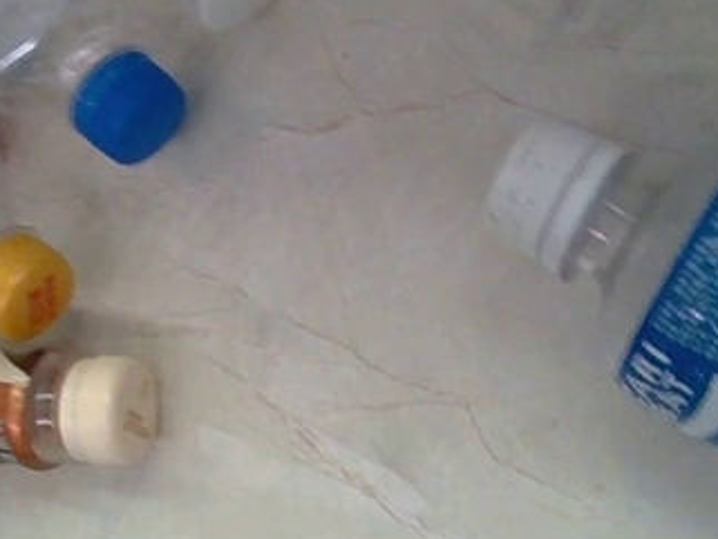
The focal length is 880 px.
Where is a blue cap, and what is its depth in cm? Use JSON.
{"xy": [128, 108], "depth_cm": 24.7}
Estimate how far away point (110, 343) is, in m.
0.287
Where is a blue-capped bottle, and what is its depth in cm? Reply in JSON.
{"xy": [19, 7], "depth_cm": 25.3}
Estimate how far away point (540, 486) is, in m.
0.230
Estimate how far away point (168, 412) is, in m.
0.277
